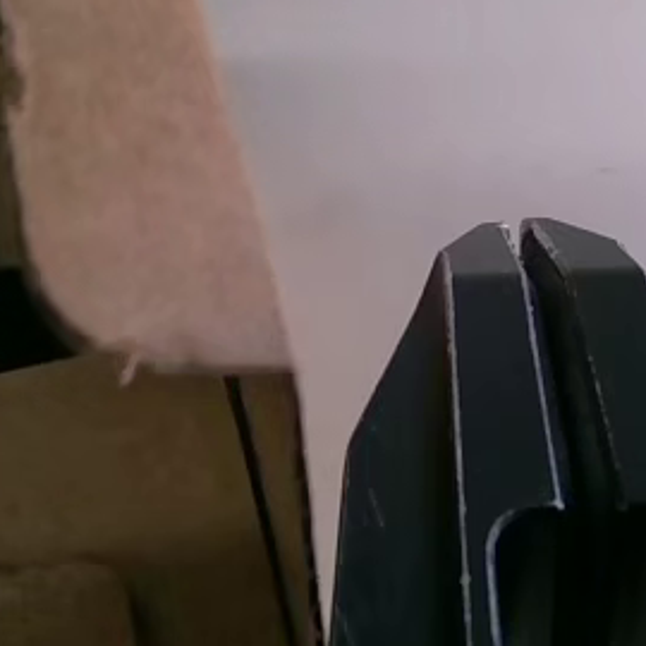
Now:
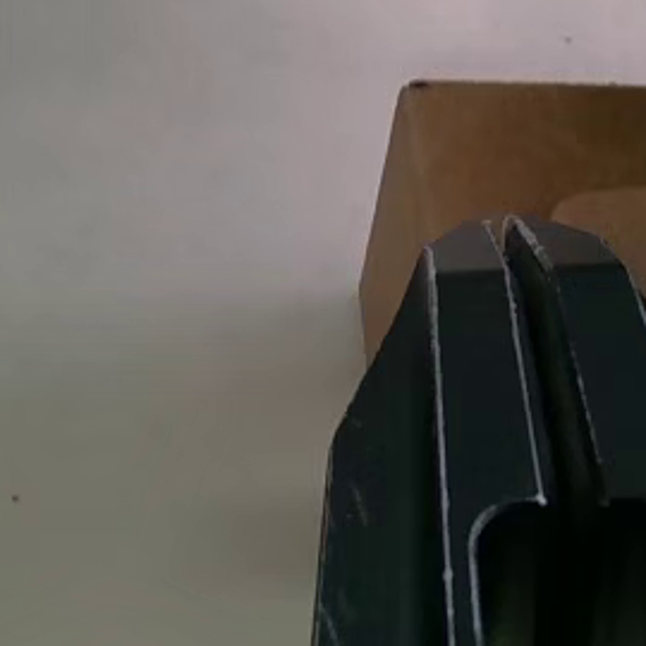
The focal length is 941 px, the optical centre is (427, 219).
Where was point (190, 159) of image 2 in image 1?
out of view
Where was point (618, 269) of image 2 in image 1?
on the gripper
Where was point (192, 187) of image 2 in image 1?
out of view
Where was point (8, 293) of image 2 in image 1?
out of view
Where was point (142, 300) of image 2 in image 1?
out of view
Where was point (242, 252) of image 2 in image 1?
out of view
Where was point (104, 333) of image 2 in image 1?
out of view
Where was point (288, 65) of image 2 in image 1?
out of view
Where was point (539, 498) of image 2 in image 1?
on the gripper
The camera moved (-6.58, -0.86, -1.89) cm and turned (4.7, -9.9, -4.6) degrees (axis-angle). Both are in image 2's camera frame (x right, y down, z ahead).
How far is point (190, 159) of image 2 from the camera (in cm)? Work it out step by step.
In image 1: out of view, so can't triangulate
Depth ≈ 19.3 cm
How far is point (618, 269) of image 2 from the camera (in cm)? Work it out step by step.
In image 1: it moves with the camera, so can't triangulate
Depth ≈ 7.9 cm
